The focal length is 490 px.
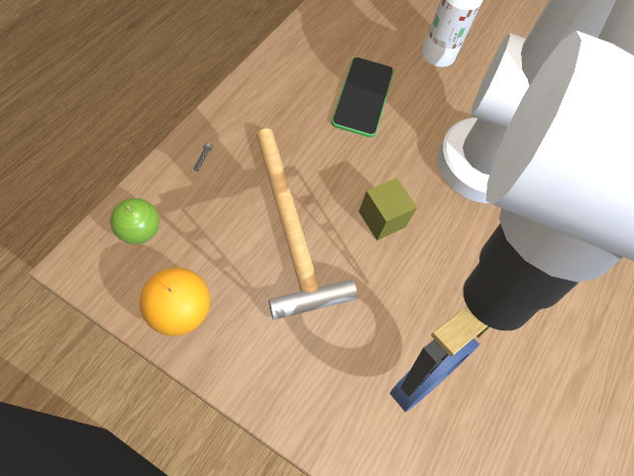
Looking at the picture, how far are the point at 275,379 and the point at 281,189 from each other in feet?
0.82

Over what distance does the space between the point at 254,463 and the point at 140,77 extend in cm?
132.4

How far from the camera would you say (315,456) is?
560mm

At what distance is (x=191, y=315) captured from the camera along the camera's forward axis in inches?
21.81

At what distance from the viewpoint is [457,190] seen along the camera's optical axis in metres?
0.72

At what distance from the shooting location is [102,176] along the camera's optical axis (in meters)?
1.56

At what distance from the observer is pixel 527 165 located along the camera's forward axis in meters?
0.25

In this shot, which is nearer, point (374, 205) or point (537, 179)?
point (537, 179)

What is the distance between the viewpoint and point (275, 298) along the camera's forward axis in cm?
61.0

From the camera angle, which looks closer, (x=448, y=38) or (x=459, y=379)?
(x=459, y=379)

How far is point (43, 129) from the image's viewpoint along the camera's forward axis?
1607 millimetres

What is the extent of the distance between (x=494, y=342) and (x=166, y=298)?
1.360ft

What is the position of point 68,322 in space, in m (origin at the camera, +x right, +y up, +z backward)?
(-0.684, -0.234, -1.353)

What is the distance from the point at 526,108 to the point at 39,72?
184.0cm

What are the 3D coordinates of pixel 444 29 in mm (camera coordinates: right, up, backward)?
(201, 329, -774)

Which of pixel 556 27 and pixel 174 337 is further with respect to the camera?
pixel 174 337

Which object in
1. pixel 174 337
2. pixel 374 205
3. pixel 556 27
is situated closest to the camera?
pixel 556 27

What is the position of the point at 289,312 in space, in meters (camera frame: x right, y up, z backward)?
(-0.034, -0.093, -0.608)

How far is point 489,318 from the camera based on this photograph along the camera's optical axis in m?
0.39

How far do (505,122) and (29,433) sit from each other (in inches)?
29.85

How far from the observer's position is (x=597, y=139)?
237 mm

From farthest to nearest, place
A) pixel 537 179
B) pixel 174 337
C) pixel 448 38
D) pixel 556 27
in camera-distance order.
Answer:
1. pixel 448 38
2. pixel 174 337
3. pixel 556 27
4. pixel 537 179

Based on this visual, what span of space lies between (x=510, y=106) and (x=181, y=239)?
44.5 cm
